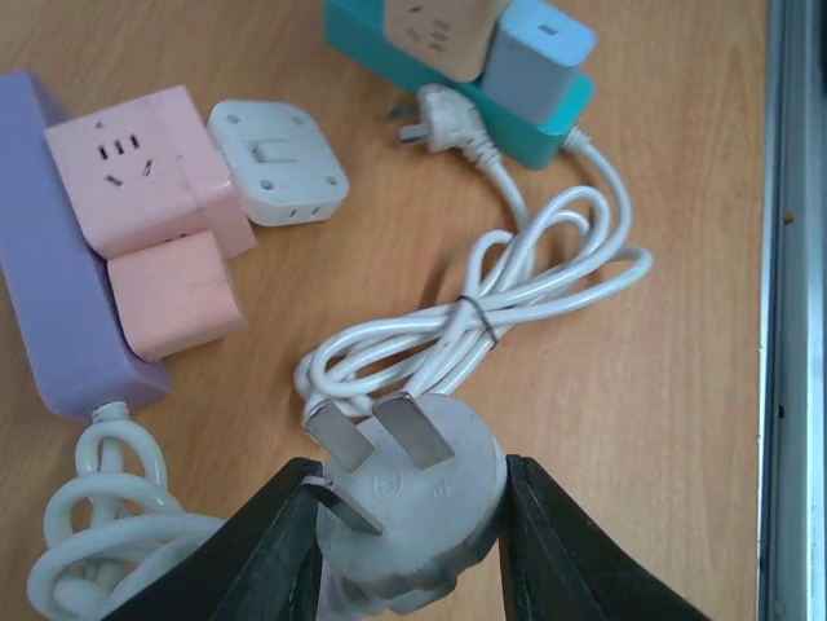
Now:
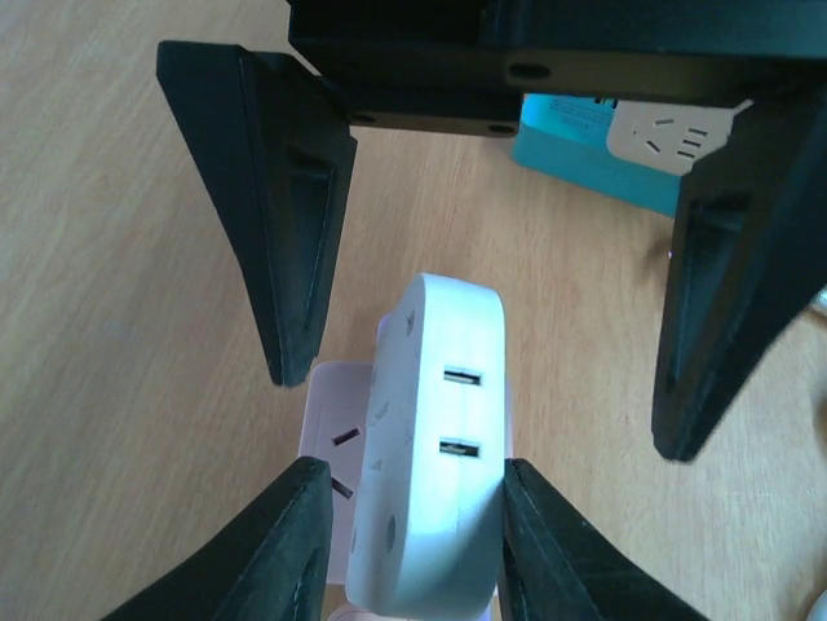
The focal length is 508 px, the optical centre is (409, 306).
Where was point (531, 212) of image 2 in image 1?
[331, 92]
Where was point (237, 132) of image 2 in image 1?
out of view
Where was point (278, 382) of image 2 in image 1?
moved
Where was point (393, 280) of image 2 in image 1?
hidden
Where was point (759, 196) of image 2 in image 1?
moved
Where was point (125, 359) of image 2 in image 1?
out of view
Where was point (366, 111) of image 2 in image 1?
moved
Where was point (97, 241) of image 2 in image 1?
out of view
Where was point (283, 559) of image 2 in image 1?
on the gripper
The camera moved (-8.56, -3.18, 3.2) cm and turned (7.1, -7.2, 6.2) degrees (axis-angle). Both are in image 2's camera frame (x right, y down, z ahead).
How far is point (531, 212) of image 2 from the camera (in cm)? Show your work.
In image 1: (331, 92)
Lens distortion: small
Corrected for the turn = (331, 92) rotated by (-7.1, 7.2, -6.2) degrees = (379, 171)
Parallax in x = 379 - 531 = -152 px
Pixels from centre = 379 - 409 = -30 px
Depth = (focal length * move right - pixels from centre * move ahead) / parallax = (508 * (-8.56) - (-30) * 3.2) / (-152) = (-4348.48 - (-96)) / (-152) = -4252.48 / (-152) = 28.0 cm
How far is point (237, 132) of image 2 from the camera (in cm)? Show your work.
In image 1: out of view, so can't triangulate
Estimated depth: about 9.9 cm
